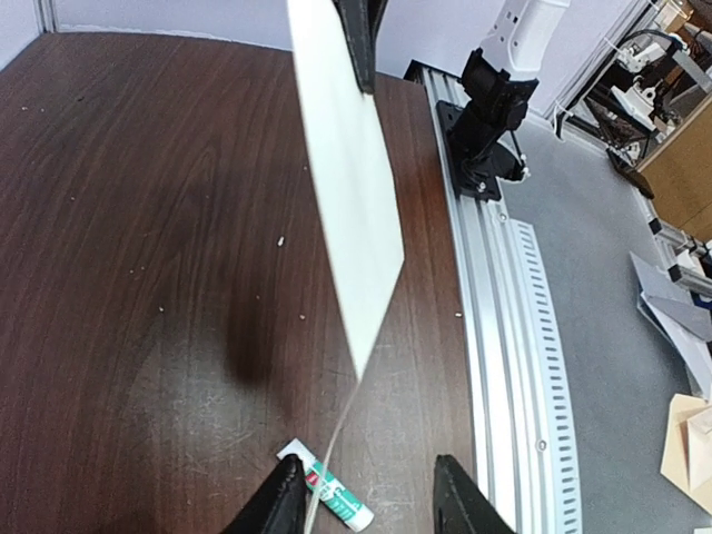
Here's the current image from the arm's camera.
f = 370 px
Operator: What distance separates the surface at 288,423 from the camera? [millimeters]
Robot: Approximately 264 millimeters.
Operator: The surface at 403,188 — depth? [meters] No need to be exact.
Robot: Approximately 0.42 meters.
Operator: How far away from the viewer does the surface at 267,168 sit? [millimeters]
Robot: Approximately 377 millimeters.
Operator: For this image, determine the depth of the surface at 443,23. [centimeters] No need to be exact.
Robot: Approximately 53 centimeters.
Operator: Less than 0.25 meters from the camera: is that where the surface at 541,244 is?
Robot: No.
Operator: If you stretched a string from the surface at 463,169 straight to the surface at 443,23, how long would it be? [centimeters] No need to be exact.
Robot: Approximately 30 centimeters.
